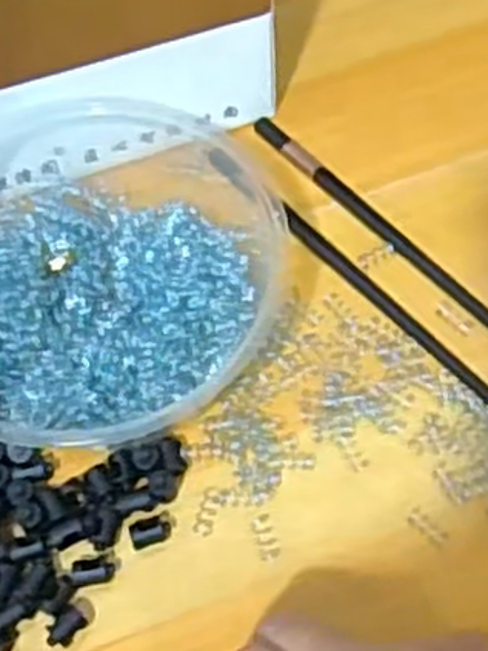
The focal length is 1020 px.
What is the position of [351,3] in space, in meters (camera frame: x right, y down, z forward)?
(0.053, -0.159, 0.503)

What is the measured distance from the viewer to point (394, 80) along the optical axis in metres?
0.478

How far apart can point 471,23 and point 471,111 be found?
5.5 cm

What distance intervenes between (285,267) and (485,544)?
0.140 m

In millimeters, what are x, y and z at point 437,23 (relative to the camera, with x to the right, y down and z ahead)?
(95, -147, 495)

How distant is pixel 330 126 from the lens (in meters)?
0.463

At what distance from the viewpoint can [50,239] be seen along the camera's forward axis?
16.21 inches

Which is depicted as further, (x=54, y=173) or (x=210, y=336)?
(x=54, y=173)

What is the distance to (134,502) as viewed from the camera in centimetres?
37.9

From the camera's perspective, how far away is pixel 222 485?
1.258ft

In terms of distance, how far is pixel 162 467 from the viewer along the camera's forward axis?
38.2 centimetres

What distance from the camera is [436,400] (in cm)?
39.5

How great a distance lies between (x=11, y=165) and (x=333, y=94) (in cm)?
14.9

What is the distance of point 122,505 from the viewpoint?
1.240ft

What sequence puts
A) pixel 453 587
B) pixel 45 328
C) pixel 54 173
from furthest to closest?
pixel 54 173 > pixel 45 328 > pixel 453 587

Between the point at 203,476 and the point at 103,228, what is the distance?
0.110 m

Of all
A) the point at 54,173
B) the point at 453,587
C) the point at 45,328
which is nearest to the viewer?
the point at 453,587

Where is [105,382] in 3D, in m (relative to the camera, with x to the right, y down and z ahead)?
(-0.050, 0.021, 0.375)

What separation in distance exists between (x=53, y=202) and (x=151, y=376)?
97 millimetres

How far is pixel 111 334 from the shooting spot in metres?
0.389

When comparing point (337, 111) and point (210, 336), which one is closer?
point (210, 336)

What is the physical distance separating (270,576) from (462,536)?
0.235 ft

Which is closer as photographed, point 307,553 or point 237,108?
point 307,553
